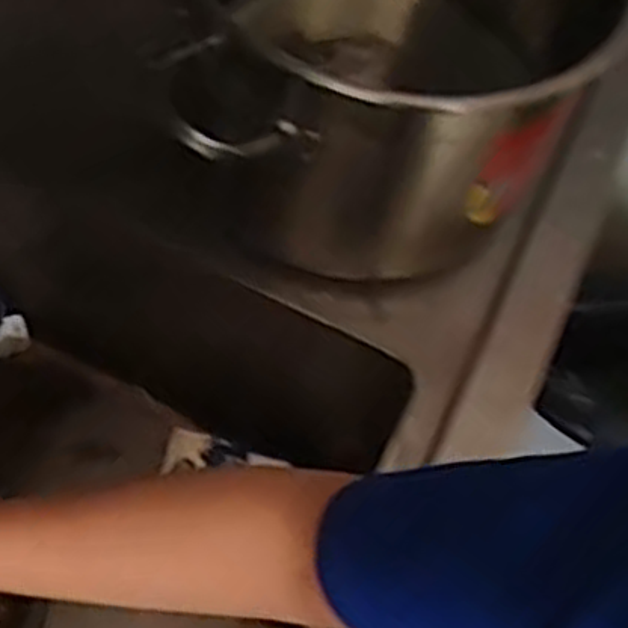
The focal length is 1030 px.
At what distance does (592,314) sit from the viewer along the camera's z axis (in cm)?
105.1

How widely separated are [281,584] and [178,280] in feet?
1.31

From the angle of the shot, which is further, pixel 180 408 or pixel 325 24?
pixel 180 408

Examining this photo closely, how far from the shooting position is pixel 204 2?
2.084ft

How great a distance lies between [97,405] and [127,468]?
0.216 ft

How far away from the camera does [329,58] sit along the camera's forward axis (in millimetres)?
796

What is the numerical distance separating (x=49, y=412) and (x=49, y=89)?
325 mm

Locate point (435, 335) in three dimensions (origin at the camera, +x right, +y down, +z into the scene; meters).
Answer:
(0.089, 0.016, 0.782)

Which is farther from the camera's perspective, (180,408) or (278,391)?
(180,408)

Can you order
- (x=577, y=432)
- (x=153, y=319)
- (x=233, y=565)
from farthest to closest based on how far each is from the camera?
(x=577, y=432), (x=153, y=319), (x=233, y=565)

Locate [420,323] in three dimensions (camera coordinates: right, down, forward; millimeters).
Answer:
(78, 7, 780)

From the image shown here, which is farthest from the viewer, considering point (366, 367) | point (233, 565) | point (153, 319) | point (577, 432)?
point (577, 432)

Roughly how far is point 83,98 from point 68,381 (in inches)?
12.40

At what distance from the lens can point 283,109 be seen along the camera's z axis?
2.118 ft

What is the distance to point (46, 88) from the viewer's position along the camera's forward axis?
74.5cm

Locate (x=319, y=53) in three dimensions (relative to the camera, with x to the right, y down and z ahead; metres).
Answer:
(0.004, -0.202, 0.796)

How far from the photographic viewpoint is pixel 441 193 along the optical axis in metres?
0.71

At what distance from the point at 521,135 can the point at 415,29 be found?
19.2 cm

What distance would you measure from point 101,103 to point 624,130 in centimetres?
65.2

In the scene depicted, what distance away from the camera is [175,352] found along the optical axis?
2.893 ft

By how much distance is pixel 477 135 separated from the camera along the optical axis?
64.5 cm

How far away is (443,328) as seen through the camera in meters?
0.79

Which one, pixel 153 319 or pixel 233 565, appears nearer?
pixel 233 565
